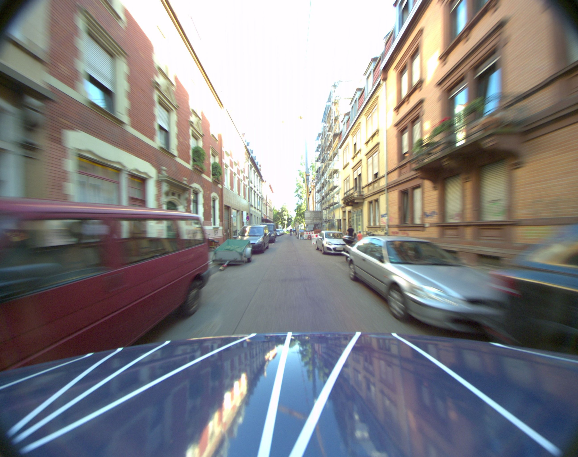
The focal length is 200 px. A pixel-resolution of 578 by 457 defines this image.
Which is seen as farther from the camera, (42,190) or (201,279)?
(42,190)

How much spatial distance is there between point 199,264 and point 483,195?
8808 millimetres

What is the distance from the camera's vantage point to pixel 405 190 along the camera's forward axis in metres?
10.9

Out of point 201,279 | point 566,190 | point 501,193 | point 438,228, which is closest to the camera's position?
point 201,279

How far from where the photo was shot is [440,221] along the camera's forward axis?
8.38 meters

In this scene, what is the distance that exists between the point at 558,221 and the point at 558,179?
38.4 inches

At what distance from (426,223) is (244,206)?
20422 millimetres

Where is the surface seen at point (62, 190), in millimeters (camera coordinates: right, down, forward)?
(-5745, -1027, 5121)

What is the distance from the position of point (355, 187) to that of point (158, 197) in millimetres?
16306

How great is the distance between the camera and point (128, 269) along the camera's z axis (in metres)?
3.60

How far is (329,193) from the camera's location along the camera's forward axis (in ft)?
96.8

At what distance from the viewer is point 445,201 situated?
8276 mm

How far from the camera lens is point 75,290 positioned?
6.09 feet

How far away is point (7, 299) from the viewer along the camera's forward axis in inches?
52.8

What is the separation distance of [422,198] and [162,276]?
35.2 feet

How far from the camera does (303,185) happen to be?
248 feet

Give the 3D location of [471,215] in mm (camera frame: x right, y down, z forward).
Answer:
(6272, -511, 7035)

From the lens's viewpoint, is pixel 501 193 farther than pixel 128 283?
Yes

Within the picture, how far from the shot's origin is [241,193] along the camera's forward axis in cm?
2508

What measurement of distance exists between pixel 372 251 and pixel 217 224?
1344 centimetres

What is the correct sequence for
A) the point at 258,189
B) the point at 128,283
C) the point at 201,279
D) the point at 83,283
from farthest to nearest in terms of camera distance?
the point at 258,189 → the point at 201,279 → the point at 128,283 → the point at 83,283

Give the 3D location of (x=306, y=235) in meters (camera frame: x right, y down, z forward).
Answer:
(2.48, 0.81, 31.47)

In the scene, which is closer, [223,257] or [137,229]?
[137,229]
